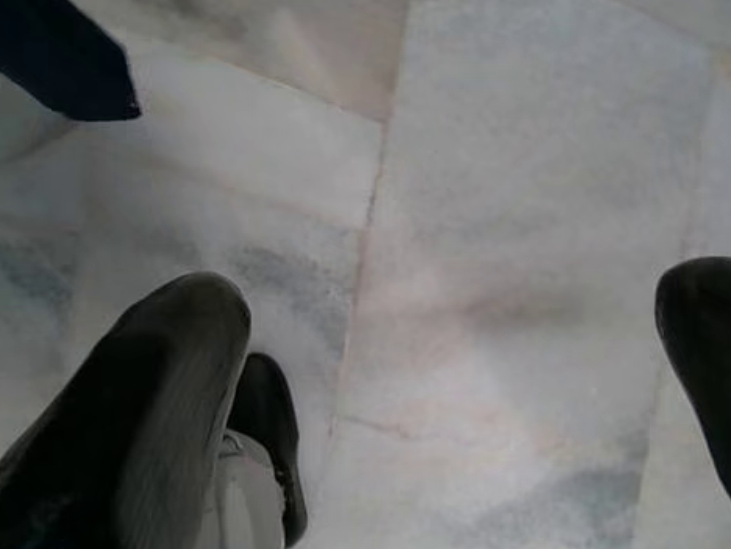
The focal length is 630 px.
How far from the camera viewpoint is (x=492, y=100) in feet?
2.138

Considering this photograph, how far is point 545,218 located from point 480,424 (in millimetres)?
217

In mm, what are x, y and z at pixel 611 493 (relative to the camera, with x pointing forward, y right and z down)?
(635, 249, 222)

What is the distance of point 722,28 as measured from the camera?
67.2 centimetres

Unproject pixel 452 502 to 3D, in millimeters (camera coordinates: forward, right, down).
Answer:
(622, 86, 227)

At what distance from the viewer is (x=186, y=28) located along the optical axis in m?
0.641

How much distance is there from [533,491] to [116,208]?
501 millimetres

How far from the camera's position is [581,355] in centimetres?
64.0

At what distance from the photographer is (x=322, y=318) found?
62.6 cm

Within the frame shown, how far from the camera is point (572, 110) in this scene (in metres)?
0.656

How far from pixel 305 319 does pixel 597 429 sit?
12.37 inches

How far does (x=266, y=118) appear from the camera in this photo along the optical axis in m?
0.638

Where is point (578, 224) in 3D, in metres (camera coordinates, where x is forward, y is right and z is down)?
(0.649, 0.215, -0.050)

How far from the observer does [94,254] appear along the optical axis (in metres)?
0.620

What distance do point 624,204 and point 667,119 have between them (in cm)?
9.9

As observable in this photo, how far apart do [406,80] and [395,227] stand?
0.148 metres

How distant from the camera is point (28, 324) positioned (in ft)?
2.009

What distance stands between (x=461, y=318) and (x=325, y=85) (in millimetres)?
269
